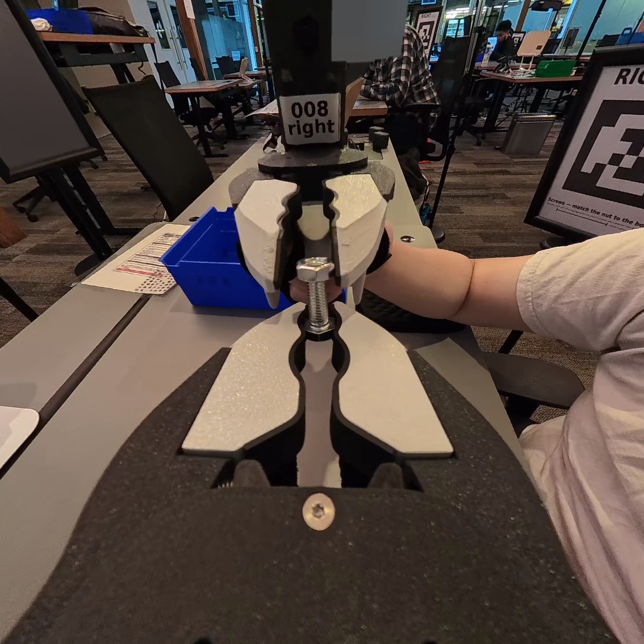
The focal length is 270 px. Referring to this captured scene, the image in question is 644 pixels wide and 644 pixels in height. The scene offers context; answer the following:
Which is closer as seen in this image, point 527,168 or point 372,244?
point 372,244

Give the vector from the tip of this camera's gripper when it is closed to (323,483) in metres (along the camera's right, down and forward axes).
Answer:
(0.002, 0.179, 0.142)

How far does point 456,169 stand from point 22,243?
13.836ft

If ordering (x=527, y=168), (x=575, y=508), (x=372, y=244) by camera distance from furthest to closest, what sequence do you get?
(x=527, y=168), (x=575, y=508), (x=372, y=244)

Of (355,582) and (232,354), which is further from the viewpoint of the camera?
(232,354)

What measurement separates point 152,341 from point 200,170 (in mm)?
1169

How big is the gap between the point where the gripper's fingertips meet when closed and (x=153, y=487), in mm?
104

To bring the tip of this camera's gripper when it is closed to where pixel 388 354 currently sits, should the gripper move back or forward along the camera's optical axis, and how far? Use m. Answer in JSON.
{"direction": "back", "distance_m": 0.050}

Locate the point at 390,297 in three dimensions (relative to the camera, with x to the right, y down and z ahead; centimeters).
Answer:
(9.2, -3.3, 36.2)

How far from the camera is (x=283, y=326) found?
0.350 ft

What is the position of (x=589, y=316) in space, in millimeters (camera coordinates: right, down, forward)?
(262, -5, 265)

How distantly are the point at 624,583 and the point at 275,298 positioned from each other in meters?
0.362

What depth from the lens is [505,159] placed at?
10.821 ft

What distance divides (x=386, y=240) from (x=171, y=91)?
4.451m

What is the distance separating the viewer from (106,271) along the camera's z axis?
0.584 metres

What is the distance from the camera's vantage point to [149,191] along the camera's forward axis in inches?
116.54

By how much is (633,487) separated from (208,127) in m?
5.563

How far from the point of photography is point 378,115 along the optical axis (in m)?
1.610

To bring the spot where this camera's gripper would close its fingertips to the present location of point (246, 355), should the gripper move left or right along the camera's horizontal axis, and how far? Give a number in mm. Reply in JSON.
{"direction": "left", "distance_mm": 25}

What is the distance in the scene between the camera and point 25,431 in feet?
1.087

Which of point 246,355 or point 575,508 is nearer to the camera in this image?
point 246,355

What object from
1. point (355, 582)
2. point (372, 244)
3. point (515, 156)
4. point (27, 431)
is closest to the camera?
point (355, 582)

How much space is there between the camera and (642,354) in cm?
23.6

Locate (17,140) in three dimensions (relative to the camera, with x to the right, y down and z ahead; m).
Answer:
(-0.681, -0.405, 0.604)

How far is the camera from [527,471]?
0.288 m

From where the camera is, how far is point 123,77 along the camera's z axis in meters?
2.230

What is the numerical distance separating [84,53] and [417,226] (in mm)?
2458
